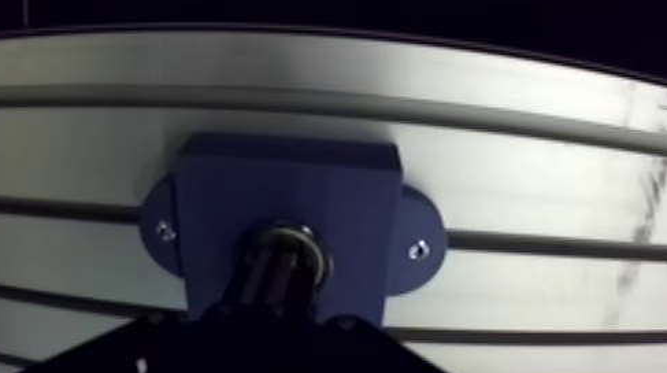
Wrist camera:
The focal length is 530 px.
Which of the spot at pixel x=406, y=198 and the spot at pixel x=132, y=287 is the camera farther from? Use a full sentence.
Between the spot at pixel x=406, y=198 and the spot at pixel x=132, y=287, the greater distance from the camera belongs to the spot at pixel x=132, y=287.
distance from camera to the spot at pixel x=0, y=125? Report lengths in inches. Use a full sentence.
The spot at pixel x=0, y=125 is at a depth of 7.5 inches.
Find the depth of the spot at pixel x=423, y=206. Report lengths in inches. Use a full sentence.
From where the picture was taken, the spot at pixel x=423, y=206 is about 7.4 inches away.
